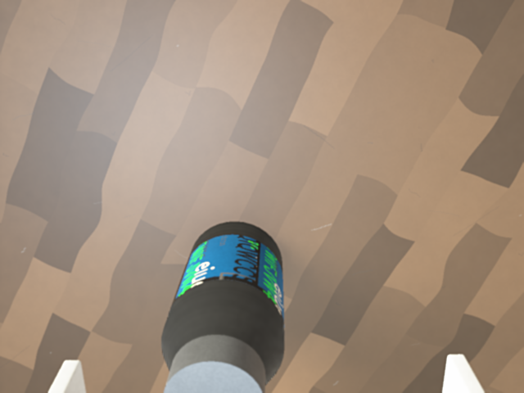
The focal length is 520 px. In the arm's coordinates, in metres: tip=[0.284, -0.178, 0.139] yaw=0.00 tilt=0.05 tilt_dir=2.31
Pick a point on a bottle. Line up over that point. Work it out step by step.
Bottle: at (227, 313)
Going straight down, the gripper lands at: (270, 208)
Gap right in the image: about -0.013 m
Gap up in the image: about -0.010 m
Image right, in the arm's axes = (cos(yaw), sin(yaw)) = (cos(0.00), sin(0.00)) = (1.000, 0.000)
Image up, in the arm's axes = (-sin(yaw), cos(yaw)) = (0.000, 1.000)
Move = gap right * image right + gap up * image up = -0.013 * (1.000, 0.000) + (-0.010) * (0.000, 1.000) = (-0.013, -0.010) m
New position = tip + move = (0.284, -0.178) + (-0.013, -0.010) = (0.271, -0.188) m
Distance to move = sqrt((-0.013)^2 + (-0.010)^2) = 0.016 m
Lined up before moving (within 0.02 m)? 0.016 < 0.02, so yes
